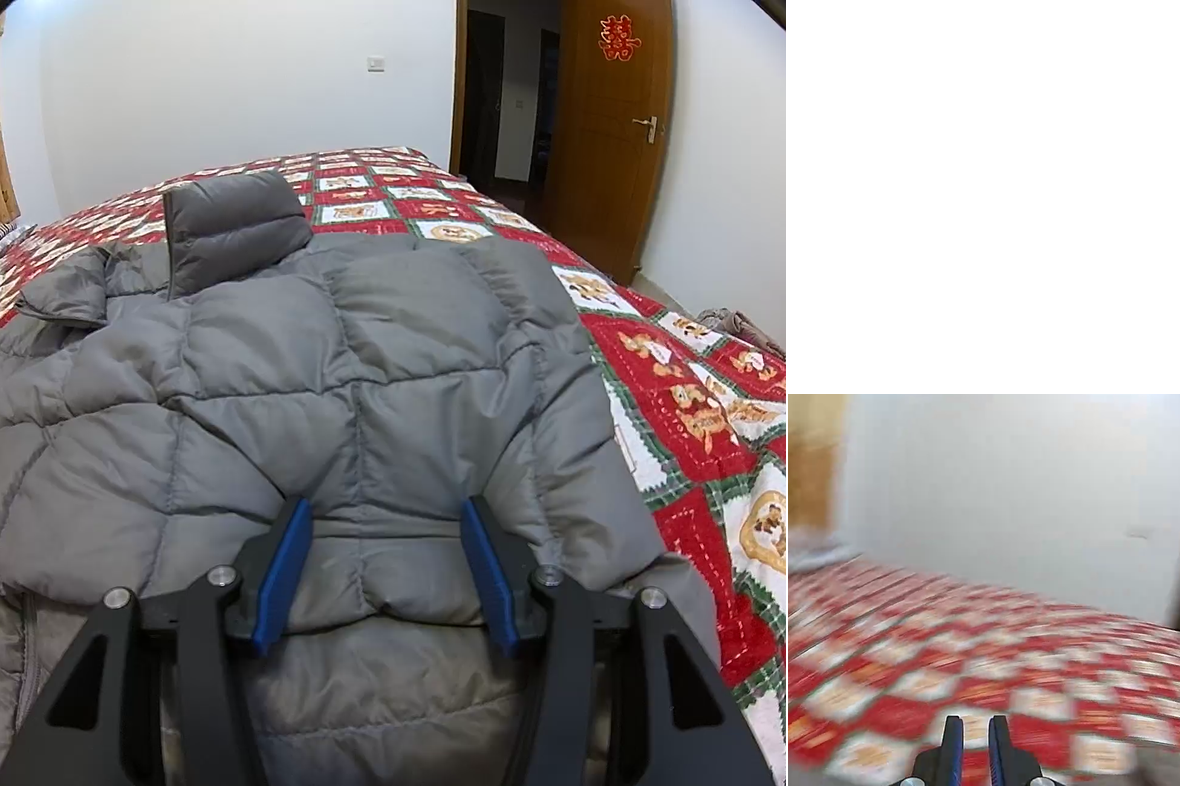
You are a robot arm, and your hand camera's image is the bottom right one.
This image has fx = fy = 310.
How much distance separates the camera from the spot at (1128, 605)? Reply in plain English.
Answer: Roughly 2.02 m from the viewpoint.
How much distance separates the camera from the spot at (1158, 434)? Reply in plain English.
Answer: Roughly 1.78 m from the viewpoint.
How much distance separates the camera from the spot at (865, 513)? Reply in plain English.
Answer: Roughly 2.12 m from the viewpoint.
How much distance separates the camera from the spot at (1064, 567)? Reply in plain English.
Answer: Roughly 2.03 m from the viewpoint.
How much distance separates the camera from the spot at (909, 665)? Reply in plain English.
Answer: Roughly 0.53 m from the viewpoint.
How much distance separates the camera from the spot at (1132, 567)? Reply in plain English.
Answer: Roughly 1.98 m from the viewpoint.
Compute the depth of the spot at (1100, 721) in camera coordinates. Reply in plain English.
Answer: I'd estimate 0.44 m.
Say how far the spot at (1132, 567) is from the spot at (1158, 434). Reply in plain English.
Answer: Looks like 1.03 m.
